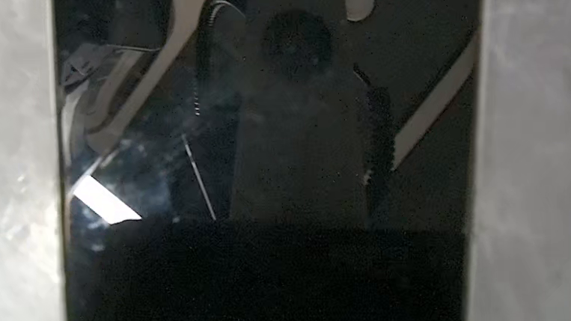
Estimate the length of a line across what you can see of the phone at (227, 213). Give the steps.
Real span ≈ 7.5 cm
Edges: (63, 215), (469, 212)
Apparent span = √((469 - 63)² + (215 - 212)²) = 406 px
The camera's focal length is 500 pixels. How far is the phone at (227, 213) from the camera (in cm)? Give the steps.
Depth = focal length × real span / apparent span = 500 × 7.5 / 406 = 9.2 cm
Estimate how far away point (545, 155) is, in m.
0.092
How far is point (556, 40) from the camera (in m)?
0.090
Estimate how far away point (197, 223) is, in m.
0.092
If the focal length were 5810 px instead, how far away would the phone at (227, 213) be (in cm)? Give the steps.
Depth = focal length × real span / apparent span = 5810 × 7.5 / 406 = 107.3 cm
